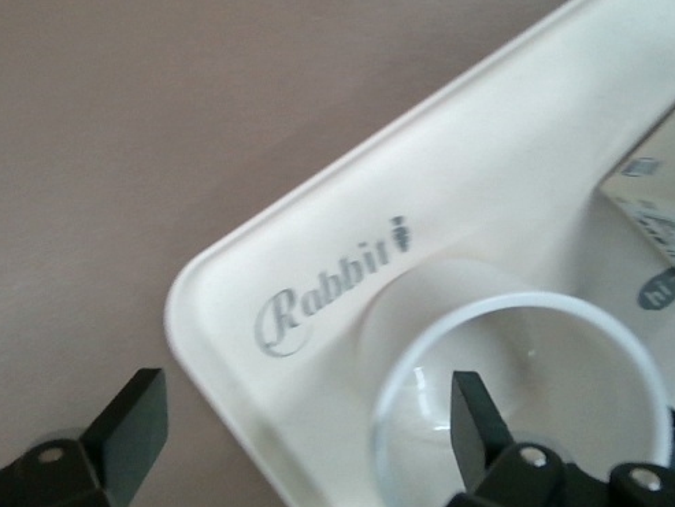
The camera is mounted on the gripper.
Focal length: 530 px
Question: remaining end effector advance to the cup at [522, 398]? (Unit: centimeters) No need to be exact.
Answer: roughly 8 cm

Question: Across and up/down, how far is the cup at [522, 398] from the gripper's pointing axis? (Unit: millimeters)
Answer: 96 mm to the right and 37 mm down

